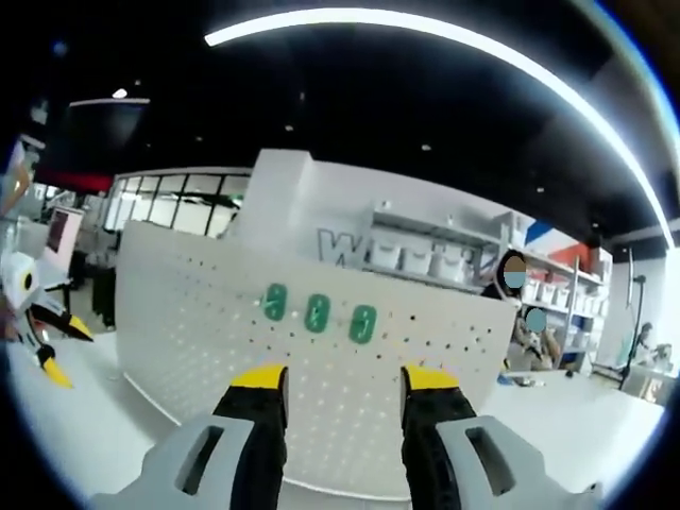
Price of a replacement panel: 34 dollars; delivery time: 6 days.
At what distance from the camera does the pegboard seen at (191,319) appear in meters?
It's roughly 0.27 meters from the lens.

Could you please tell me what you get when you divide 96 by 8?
It is 12.

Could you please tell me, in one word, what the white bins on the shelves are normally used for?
Storage

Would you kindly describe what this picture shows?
A gripper with yellow-tipped fingers faces a white perforated board with three green oval pieces on it, in a bright workshop with shelves of white bins behind.

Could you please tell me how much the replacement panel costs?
The replacement panel costs 34 dollars.

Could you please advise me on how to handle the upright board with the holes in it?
Hold it firmly by its edges and keep it upright so that it doesn't tip over.

